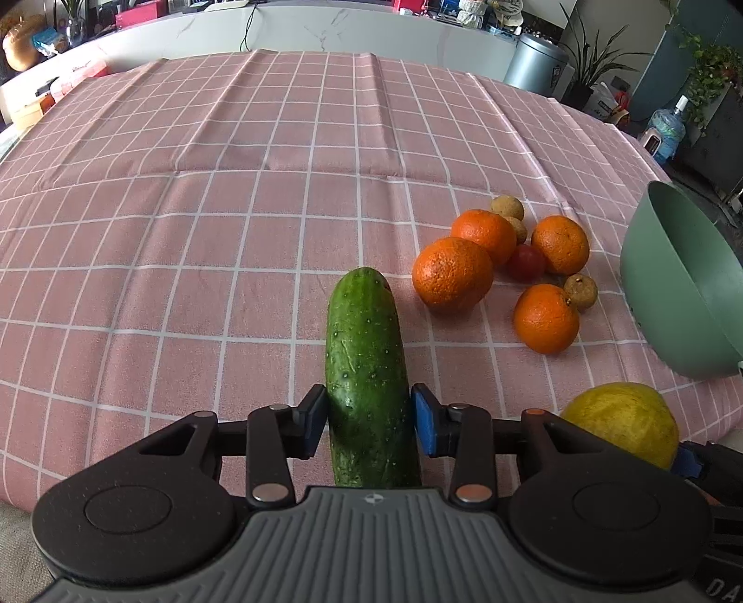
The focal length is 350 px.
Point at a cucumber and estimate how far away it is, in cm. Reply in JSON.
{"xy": [372, 413], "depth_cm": 12.8}
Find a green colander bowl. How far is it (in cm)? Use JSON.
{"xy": [667, 283], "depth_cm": 17.9}
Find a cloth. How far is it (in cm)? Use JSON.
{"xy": [186, 210], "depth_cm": 22.0}
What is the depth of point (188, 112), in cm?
29.4
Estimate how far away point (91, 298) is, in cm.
17.3
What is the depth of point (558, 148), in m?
0.375
